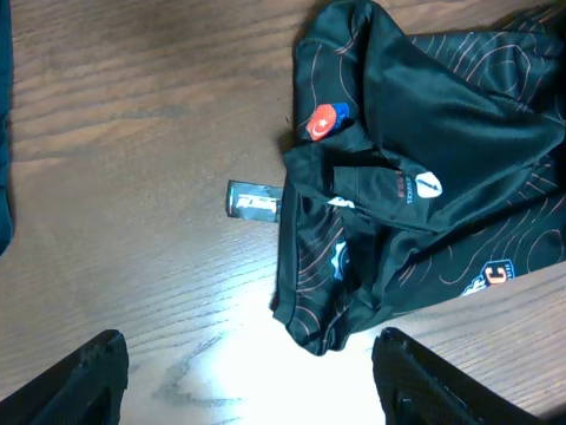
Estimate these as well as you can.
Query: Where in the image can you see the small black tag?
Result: x=254, y=200
